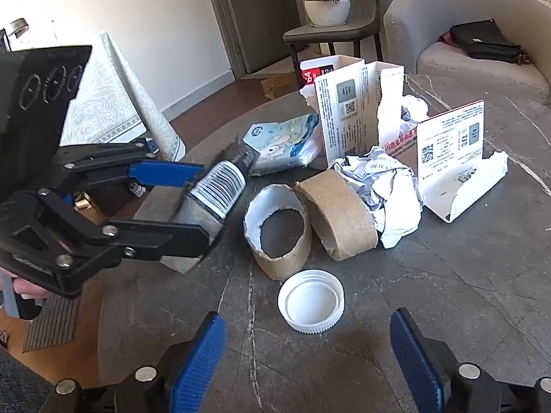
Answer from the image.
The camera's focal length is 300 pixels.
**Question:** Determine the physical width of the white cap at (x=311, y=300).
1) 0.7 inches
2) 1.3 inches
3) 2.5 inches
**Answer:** 2

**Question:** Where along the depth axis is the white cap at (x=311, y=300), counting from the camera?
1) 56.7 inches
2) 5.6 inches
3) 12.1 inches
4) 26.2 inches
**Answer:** 2

